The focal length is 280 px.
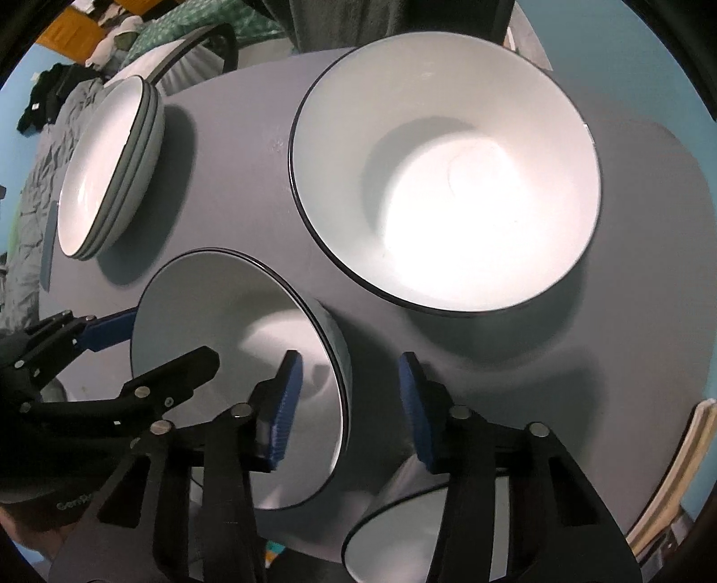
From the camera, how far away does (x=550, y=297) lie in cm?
11.5

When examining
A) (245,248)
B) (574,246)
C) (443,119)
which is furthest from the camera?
(245,248)

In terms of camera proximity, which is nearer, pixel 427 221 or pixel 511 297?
pixel 511 297

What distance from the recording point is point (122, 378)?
0.624 ft

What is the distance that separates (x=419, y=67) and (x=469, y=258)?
90 millimetres

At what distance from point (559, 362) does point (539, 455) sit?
0.084 meters

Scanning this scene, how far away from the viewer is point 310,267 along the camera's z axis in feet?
0.477

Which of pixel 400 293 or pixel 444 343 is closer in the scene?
pixel 400 293

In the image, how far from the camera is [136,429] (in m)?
0.072

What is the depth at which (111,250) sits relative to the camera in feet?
0.639

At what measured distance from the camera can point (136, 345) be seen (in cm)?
10.2

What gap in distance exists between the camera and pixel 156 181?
17.8 centimetres

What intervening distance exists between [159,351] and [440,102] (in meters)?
0.182

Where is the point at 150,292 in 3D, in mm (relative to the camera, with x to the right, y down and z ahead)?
(-87, 0, 100)

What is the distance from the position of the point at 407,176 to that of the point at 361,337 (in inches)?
3.30

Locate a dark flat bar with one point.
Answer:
[46, 250]

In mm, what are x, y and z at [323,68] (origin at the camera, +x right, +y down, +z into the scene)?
(-17, -153, 145)

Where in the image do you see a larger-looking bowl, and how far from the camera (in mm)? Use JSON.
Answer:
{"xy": [448, 179], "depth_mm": 122}

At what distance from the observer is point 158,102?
138mm
